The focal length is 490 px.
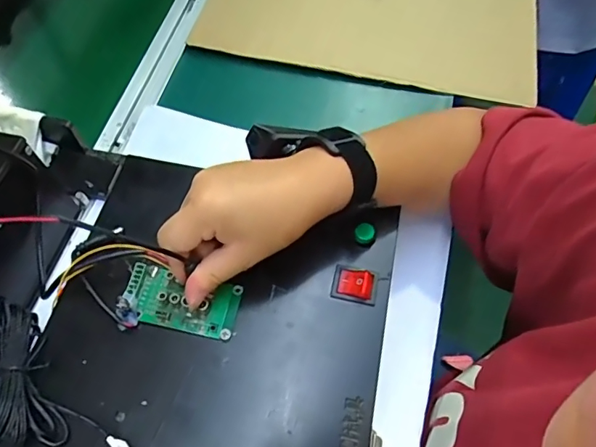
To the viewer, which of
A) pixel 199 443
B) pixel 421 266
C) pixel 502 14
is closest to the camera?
pixel 199 443

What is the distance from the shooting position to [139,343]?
328mm

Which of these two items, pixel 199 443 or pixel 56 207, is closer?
pixel 199 443

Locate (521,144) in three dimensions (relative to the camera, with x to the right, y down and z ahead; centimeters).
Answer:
(14.8, -5.2, 33.0)

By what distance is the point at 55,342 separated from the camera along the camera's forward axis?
325 millimetres

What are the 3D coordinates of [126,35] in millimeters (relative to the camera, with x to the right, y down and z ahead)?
(-361, -397, 1015)

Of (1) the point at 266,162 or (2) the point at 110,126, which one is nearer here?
(1) the point at 266,162

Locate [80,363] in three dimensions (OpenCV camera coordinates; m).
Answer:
(-0.145, 0.094, 0.321)

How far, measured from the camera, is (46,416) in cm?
29.7

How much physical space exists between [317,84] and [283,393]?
1.130ft

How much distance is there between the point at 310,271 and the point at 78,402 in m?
0.177

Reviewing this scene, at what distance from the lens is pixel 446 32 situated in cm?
87.1

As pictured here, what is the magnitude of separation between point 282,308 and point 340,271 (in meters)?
0.050

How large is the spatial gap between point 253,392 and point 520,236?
0.196 meters

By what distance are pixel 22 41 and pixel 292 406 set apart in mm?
1048

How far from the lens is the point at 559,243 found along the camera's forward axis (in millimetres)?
283

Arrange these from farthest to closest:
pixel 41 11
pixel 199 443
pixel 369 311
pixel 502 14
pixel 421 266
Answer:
1. pixel 41 11
2. pixel 502 14
3. pixel 421 266
4. pixel 369 311
5. pixel 199 443

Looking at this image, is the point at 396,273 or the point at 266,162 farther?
the point at 396,273

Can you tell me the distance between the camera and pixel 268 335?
0.332 metres

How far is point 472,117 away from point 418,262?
0.402 ft

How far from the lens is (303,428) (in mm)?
302

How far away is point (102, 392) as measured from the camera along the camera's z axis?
312 millimetres

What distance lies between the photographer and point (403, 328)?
412 millimetres
